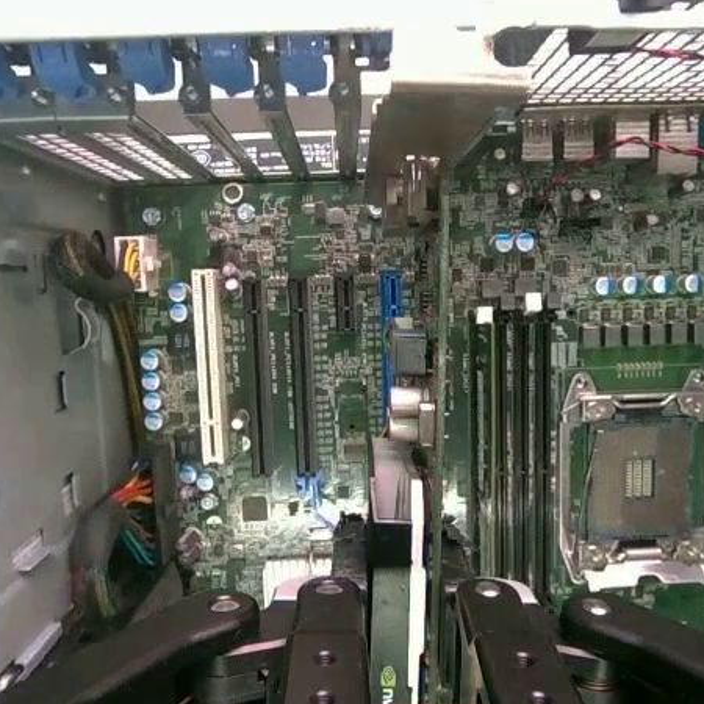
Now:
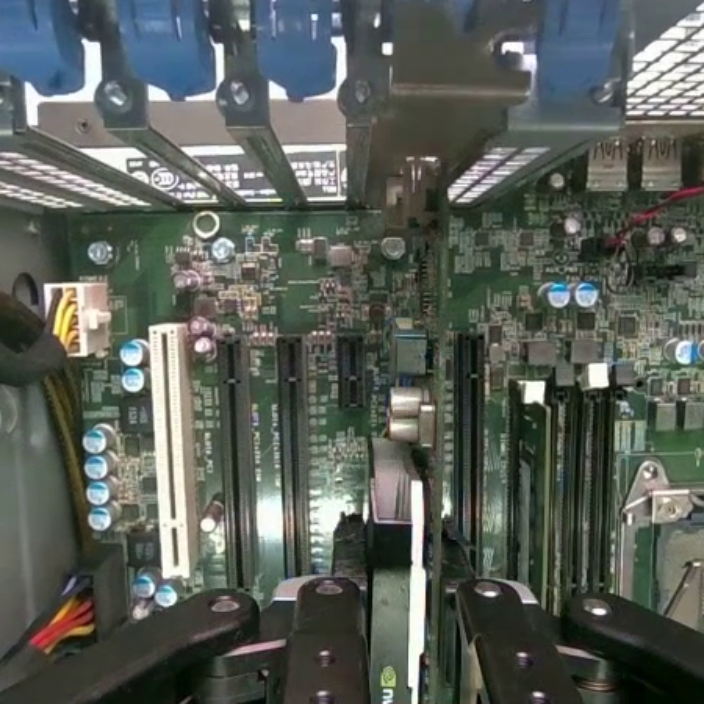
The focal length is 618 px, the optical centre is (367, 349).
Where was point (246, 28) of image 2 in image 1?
[271, 51]
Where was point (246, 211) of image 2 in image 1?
[263, 183]
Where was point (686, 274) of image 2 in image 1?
[603, 225]
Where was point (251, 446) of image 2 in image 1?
[269, 364]
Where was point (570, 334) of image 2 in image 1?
[515, 274]
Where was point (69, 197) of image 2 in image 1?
[136, 171]
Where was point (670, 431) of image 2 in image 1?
[595, 348]
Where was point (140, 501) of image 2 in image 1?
[183, 410]
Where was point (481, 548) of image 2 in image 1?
[449, 443]
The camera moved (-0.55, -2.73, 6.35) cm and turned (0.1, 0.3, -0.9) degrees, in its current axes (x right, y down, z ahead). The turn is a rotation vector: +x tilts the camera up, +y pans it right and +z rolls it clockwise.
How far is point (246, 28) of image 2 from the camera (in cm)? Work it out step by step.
Match in image 1: (271, 51)
Lens distortion: small
Corrected for the turn = (271, 51) rotated by (-0.1, -0.3, 0.9) degrees = (272, 51)
Disparity in x = 272 - 246 = 26 px
Pixels from centre = 272 - 367 = -95 px
Depth = (focal length × move right - pixels from centre × move ahead) / disparity = (618 × (-0.55) - (-95) × 6.35) / 26 = (-339.9 - (-603.25)) / 26 = 263.35 / 26 = 10.1 cm
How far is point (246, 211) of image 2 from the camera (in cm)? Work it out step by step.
Match in image 1: (263, 183)
Lens distortion: small
Corrected for the turn = (263, 183) rotated by (-0.1, -0.3, 0.9) degrees = (262, 182)
Disparity in y = 182 - 211 = -29 px
Pixels from centre = 182 - 349 = -167 px
Depth = (focal length × move down - pixels from centre × move ahead) / disparity = (618 × (-2.73) - (-167) × 6.35) / (-29) = (-1687.14 - (-1060.45)) / (-29) = -626.69 / (-29) = 21.6 cm
